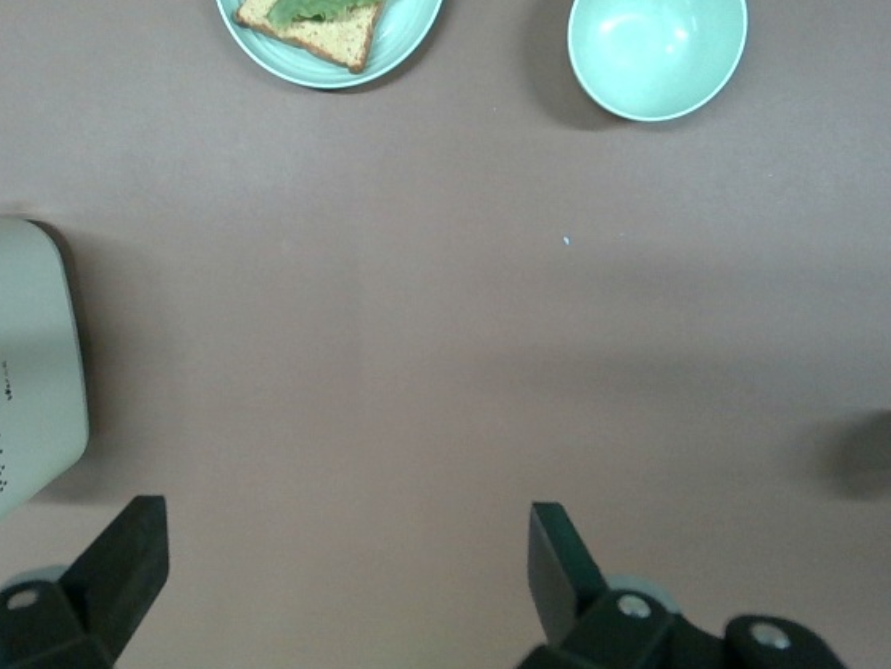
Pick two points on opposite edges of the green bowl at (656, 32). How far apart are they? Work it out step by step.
True size ≈ 13.4 cm
Edges: (567, 28), (745, 28)
Size in pixels = 745 - 567 = 178 px
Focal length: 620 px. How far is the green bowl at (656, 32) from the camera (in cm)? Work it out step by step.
Distance from the camera = focal length × true size / size in pixels = 620 × 13.4 / 178 = 46.7 cm
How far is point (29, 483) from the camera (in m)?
0.51
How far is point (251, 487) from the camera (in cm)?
61.6
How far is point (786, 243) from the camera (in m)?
0.54
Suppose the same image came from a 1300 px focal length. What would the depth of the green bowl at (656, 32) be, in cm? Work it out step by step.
Distance from the camera = focal length × true size / size in pixels = 1300 × 13.4 / 178 = 97.9 cm
